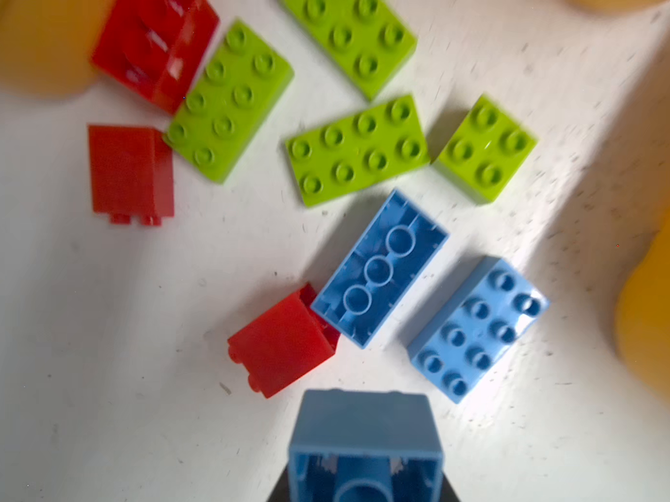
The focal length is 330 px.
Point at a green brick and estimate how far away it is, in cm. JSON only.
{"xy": [234, 95], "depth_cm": 15.2}
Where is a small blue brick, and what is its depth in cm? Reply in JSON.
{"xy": [364, 450], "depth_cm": 6.7}
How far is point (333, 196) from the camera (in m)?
0.16
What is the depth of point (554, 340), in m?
0.17
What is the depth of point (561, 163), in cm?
16.2
